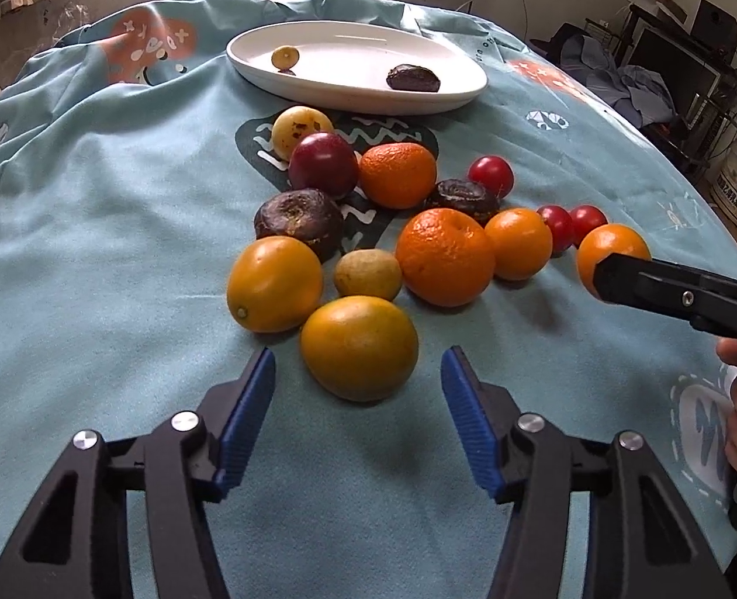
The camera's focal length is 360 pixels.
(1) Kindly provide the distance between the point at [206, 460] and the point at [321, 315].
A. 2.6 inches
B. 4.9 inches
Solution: A
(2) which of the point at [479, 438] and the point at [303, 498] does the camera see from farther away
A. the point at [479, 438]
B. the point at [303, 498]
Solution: B
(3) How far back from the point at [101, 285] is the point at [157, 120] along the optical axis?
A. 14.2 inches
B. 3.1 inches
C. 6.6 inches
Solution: B
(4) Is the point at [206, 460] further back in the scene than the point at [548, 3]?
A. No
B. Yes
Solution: A
